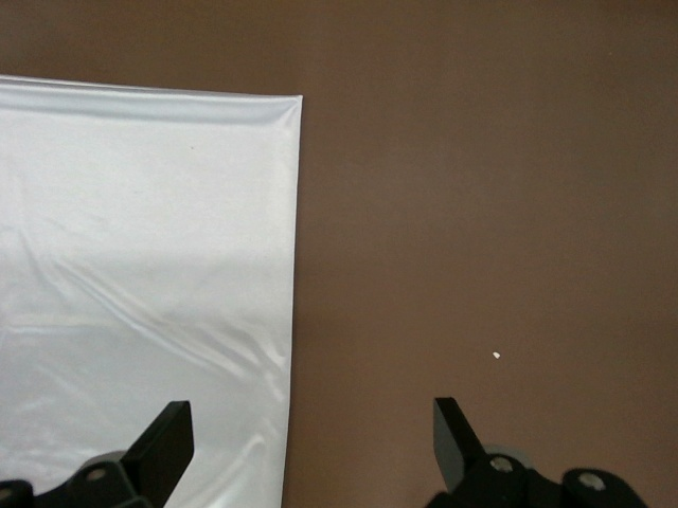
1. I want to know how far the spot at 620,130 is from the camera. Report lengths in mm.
The spot at 620,130 is at a depth of 527 millimeters.
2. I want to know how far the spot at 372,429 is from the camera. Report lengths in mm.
The spot at 372,429 is at a depth of 570 millimeters.
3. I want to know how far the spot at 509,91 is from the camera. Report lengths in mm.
The spot at 509,91 is at a depth of 523 millimeters.
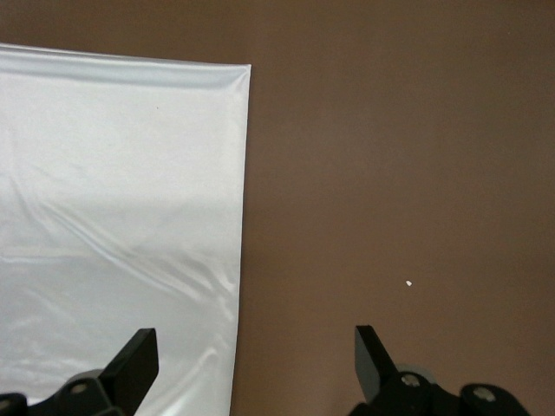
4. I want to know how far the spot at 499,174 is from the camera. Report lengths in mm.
The spot at 499,174 is at a depth of 545 millimeters.
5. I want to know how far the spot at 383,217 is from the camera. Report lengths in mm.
The spot at 383,217 is at a depth of 549 millimeters.
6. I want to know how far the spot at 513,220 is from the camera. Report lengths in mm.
The spot at 513,220 is at a depth of 553 millimeters.
